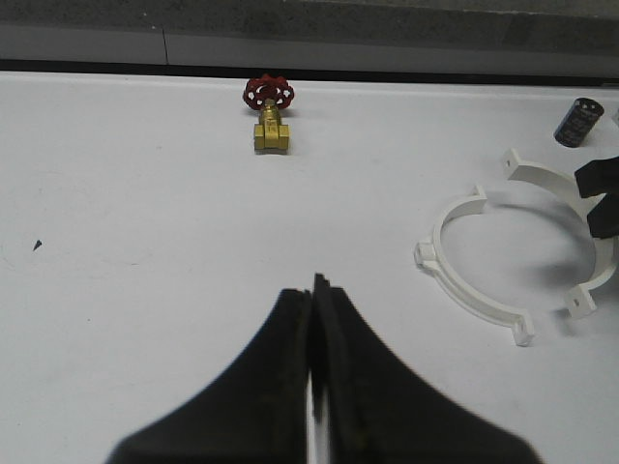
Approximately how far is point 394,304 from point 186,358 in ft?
0.522

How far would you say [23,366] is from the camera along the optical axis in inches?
12.27

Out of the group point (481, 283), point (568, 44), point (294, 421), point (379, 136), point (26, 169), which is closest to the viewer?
point (294, 421)

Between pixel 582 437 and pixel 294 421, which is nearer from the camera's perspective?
pixel 294 421

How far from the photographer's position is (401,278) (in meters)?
0.386

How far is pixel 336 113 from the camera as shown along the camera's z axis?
51.6 centimetres

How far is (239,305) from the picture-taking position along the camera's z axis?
356 mm

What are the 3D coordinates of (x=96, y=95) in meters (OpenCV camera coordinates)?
(-0.221, -0.119, 0.493)

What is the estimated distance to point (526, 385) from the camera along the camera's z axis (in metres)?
0.338

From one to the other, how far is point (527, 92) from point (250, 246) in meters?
0.400

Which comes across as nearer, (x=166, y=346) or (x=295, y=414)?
(x=295, y=414)

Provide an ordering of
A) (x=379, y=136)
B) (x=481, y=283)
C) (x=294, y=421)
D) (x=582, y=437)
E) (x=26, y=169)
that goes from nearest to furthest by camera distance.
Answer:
(x=294, y=421), (x=582, y=437), (x=481, y=283), (x=26, y=169), (x=379, y=136)

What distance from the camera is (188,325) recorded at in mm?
342

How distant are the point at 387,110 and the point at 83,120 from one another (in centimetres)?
31.4

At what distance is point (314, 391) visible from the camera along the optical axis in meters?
0.099

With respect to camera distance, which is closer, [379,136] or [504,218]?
[504,218]

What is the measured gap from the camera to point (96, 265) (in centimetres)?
36.5

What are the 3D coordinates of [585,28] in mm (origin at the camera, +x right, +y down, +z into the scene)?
(305, -202, 530)

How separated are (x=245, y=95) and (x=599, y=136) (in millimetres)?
392

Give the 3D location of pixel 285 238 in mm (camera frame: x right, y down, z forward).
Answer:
(-21, 23, 401)

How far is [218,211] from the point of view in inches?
16.24

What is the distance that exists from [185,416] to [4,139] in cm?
46.9

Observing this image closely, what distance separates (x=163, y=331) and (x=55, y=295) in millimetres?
85
